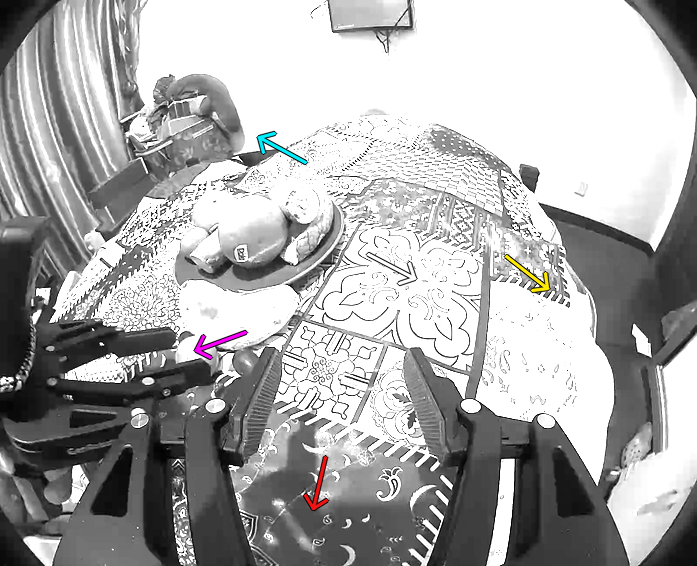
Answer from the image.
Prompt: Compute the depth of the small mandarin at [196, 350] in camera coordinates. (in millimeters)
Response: 171

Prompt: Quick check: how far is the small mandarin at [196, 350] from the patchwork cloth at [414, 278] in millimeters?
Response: 177

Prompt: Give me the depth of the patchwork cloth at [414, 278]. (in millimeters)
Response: 215

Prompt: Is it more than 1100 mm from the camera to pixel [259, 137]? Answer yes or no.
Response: Yes.

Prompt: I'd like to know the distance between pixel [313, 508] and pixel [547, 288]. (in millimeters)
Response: 260

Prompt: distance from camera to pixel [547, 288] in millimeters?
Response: 202

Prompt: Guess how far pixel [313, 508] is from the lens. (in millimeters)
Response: 110

